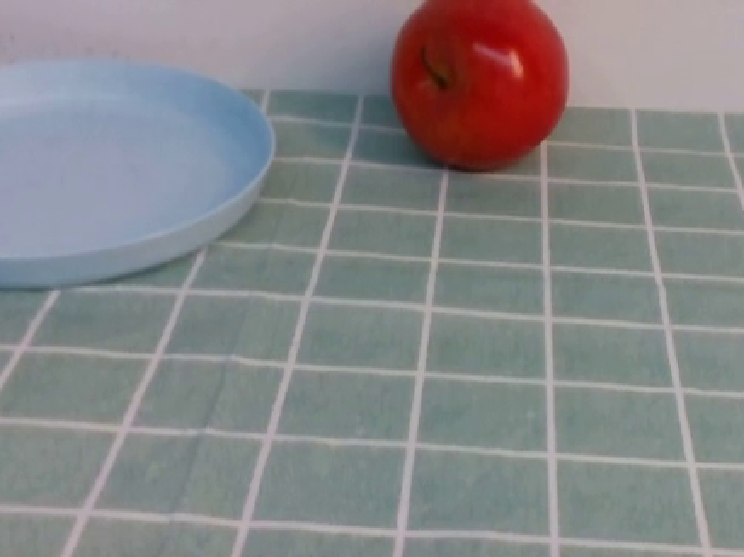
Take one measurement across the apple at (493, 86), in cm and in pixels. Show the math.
Real size ~ 7.6 cm
Opposite edges: (392, 86), (567, 86)
Size in the image = 567 - 392 = 175 px
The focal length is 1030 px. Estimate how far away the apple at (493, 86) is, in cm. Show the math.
Distance = focal length * real size / size in the image = 1030 * 7.6 / 175 = 44.7 cm
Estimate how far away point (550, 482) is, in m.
0.328
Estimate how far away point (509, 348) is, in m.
0.374
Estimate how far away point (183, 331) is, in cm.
36.8
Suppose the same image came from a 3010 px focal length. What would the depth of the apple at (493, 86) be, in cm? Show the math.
Distance = focal length * real size / size in the image = 3010 * 7.6 / 175 = 130.7 cm
